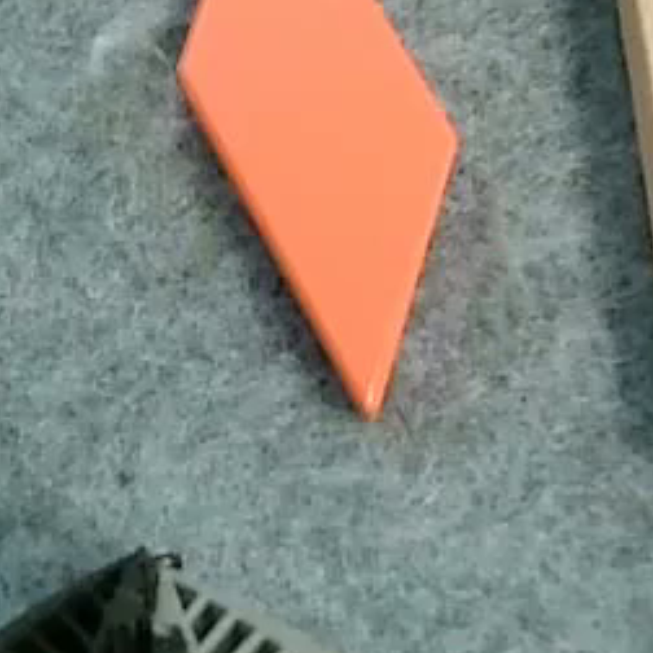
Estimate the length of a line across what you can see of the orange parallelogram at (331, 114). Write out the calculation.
Real size ≈ 2.5 cm
Endpoints: (229, 172), (417, 67)
Size in pixels = √((417 - 229)² + (172 - 67)²) = 215 px
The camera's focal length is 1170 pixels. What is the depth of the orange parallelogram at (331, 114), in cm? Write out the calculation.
Depth = focal length · real size / size in pixels = 1170 · 2.5 / 215 = 13.6 cm
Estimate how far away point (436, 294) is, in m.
0.14
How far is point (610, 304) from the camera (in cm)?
13.7
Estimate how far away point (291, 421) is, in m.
0.14
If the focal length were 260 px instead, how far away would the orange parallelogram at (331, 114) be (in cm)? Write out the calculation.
Depth = focal length · real size / size in pixels = 260 · 2.5 / 215 = 3.0 cm
